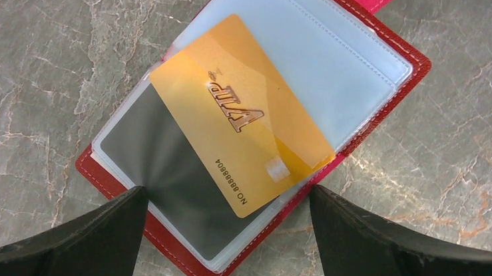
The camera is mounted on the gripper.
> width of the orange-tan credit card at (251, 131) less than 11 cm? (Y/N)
Y
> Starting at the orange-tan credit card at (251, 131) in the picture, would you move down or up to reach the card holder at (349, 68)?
up
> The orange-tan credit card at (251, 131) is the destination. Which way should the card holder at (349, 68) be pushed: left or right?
left
